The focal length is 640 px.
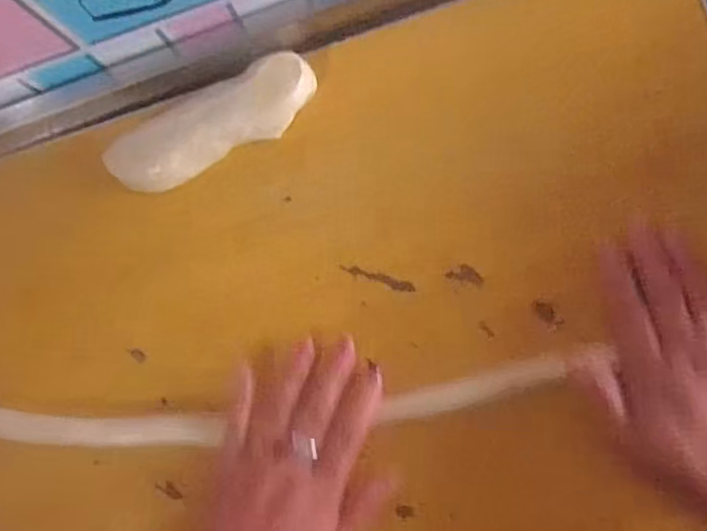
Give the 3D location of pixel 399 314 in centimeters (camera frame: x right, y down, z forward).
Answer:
(3.1, 3.3, 42.6)

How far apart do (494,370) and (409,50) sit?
0.724 ft

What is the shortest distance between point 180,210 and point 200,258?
3.7cm

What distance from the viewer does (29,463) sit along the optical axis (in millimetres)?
446

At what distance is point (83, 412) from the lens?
0.454 m

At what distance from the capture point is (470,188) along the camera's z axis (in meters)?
0.432

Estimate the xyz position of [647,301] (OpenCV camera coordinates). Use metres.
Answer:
(0.178, 0.022, 0.388)

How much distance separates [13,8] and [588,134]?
1.155ft

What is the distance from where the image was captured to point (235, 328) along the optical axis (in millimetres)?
439

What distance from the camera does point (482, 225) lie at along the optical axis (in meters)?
0.428

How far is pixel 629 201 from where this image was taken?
40.6 centimetres

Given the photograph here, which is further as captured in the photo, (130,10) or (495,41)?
(495,41)

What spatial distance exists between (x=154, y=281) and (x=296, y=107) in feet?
0.512

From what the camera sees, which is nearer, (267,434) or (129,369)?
(267,434)

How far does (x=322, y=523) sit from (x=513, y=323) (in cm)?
17.2

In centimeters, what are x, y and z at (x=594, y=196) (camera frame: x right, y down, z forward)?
(15.5, -4.4, 41.2)

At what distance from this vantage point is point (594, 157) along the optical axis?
41.6 cm

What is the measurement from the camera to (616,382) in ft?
1.244

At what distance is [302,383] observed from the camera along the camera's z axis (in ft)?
1.367

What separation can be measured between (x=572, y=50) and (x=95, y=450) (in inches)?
16.63

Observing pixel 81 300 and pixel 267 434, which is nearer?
pixel 267 434
